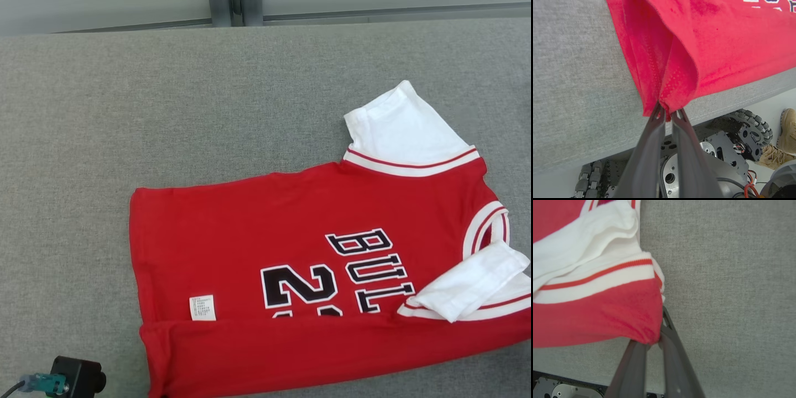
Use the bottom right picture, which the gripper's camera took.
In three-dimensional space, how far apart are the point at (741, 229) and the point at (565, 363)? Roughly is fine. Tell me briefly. Somewhere around 21cm.
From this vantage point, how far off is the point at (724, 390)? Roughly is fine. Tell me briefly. Around 13cm.
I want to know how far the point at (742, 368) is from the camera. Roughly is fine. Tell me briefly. Roughly 12cm from the viewpoint.
